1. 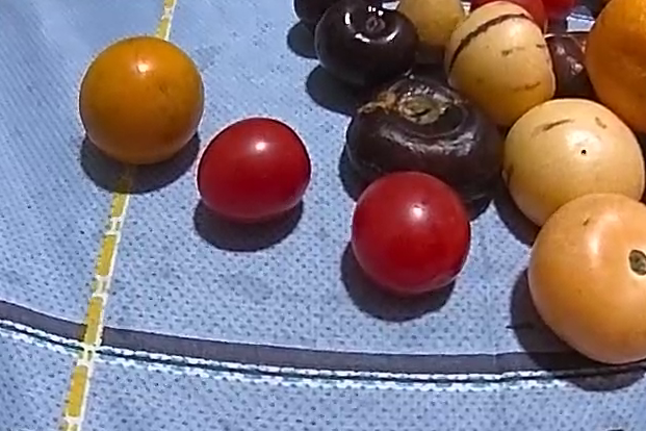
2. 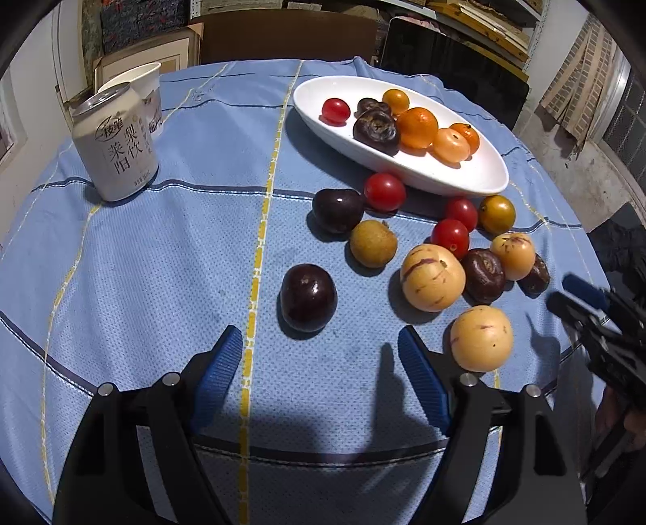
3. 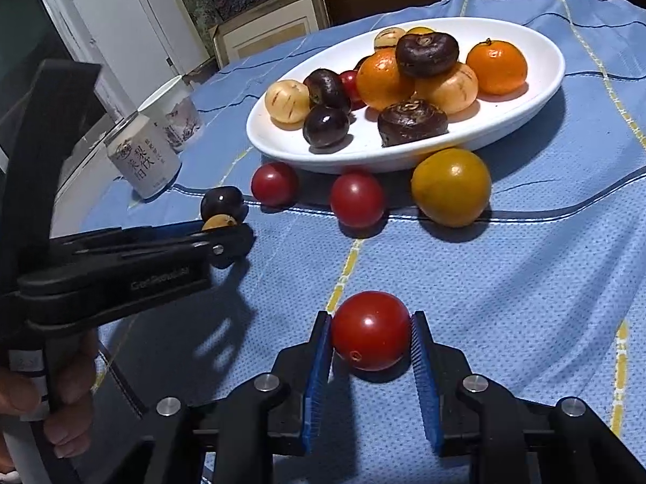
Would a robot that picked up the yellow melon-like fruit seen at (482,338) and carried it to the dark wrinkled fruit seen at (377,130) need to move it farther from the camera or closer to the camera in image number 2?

farther

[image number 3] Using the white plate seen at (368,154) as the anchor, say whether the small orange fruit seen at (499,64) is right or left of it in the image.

right

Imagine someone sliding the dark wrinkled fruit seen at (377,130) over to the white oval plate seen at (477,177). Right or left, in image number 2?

right

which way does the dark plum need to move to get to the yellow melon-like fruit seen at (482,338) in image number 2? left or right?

right

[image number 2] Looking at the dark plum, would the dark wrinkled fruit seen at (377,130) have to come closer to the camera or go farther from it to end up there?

closer

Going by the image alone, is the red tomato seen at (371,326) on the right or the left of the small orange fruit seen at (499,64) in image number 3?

left

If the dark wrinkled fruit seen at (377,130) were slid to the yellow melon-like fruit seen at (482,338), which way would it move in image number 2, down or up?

down

